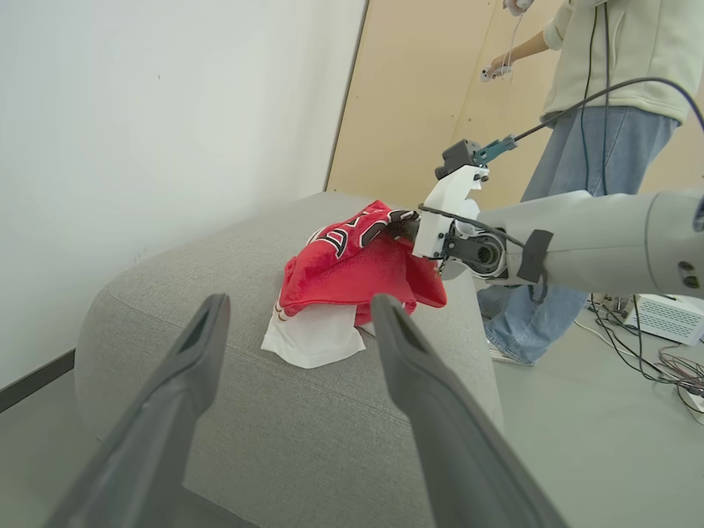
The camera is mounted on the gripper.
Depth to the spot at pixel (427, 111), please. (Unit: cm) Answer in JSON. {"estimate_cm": 217.0}
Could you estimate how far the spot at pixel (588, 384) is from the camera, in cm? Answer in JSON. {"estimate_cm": 132.7}
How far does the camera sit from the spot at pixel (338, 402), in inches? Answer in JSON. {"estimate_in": 15.7}
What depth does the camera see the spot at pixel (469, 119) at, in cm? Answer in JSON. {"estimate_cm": 215.3}
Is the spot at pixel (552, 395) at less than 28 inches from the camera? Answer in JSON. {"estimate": false}
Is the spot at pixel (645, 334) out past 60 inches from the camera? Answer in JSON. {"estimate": true}
